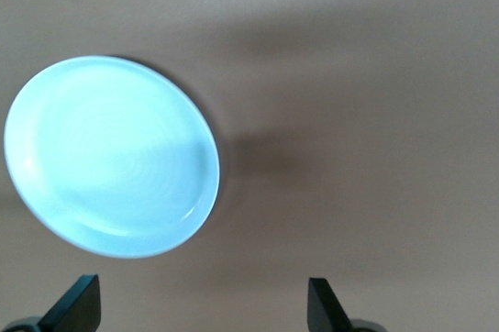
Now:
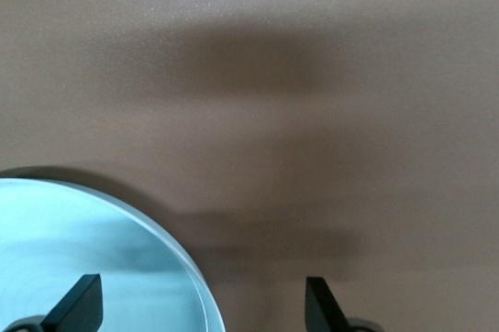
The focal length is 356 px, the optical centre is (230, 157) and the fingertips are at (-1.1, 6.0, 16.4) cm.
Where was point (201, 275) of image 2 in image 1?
[211, 135]
